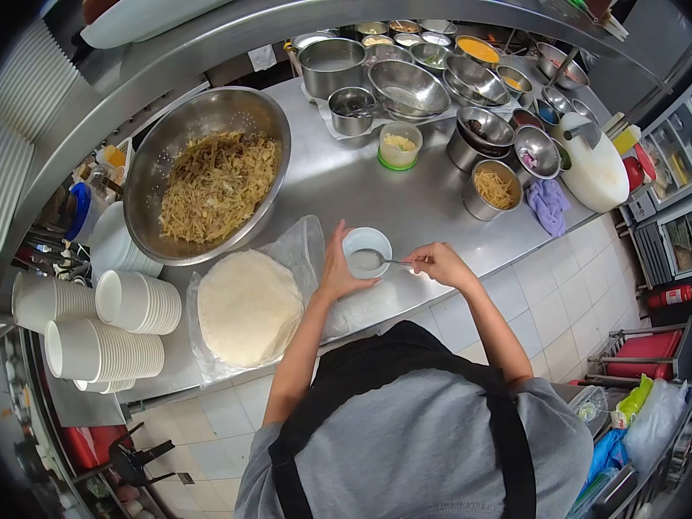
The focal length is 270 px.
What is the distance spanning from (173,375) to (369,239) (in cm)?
62.1

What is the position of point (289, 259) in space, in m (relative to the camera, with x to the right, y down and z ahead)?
(-0.125, -0.001, 0.578)

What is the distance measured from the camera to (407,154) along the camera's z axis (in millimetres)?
617

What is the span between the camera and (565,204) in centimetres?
59.8

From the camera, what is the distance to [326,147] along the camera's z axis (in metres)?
0.665

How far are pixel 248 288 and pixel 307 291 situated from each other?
0.444 ft

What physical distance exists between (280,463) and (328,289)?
0.342m

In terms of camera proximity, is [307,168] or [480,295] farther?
[307,168]

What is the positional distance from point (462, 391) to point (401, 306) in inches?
13.78

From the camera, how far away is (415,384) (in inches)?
9.41

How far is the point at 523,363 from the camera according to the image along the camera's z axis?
0.338 m

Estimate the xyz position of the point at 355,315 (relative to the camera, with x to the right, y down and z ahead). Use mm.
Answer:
(20, 118, 554)

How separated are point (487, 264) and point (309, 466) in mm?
554

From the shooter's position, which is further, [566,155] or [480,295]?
[566,155]

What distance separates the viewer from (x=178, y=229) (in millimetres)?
464

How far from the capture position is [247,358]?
1.744ft

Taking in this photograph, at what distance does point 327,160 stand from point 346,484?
66.5 cm

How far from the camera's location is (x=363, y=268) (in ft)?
1.724

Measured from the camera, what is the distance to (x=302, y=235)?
1.804 feet

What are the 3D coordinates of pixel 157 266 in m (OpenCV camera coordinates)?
(-0.495, 0.017, 0.567)
